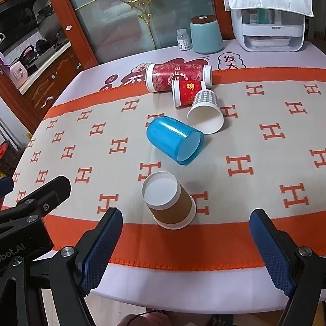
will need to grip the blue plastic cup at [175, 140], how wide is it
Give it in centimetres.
7.0
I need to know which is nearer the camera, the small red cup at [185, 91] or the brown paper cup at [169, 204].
brown paper cup
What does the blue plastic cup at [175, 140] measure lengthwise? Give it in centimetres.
11.9
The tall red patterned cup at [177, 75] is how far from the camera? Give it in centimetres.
48.1
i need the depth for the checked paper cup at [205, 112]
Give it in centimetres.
39.4
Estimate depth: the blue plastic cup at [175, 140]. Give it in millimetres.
351
